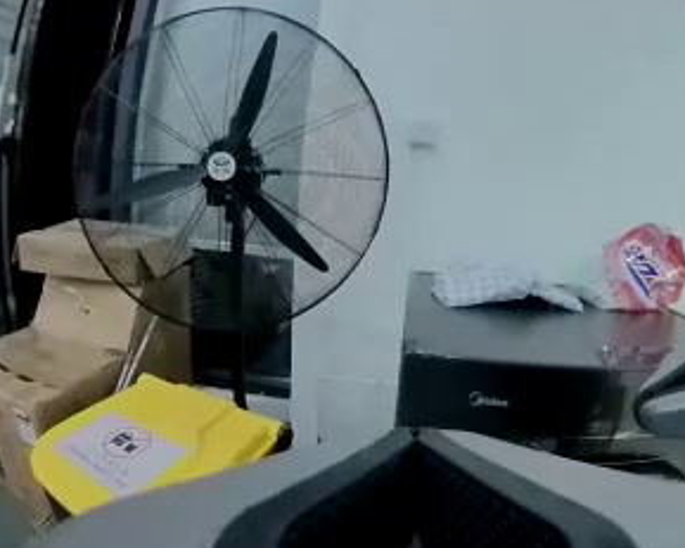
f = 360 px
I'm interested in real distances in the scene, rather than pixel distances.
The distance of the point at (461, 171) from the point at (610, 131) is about 54.9 cm.
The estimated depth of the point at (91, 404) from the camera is 89.8 cm.
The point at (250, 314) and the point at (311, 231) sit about 27.3 cm from each other.
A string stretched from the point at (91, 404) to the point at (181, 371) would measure 48.3 cm.
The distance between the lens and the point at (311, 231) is 90.1 cm.
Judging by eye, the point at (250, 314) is 94.6 cm from the camera.
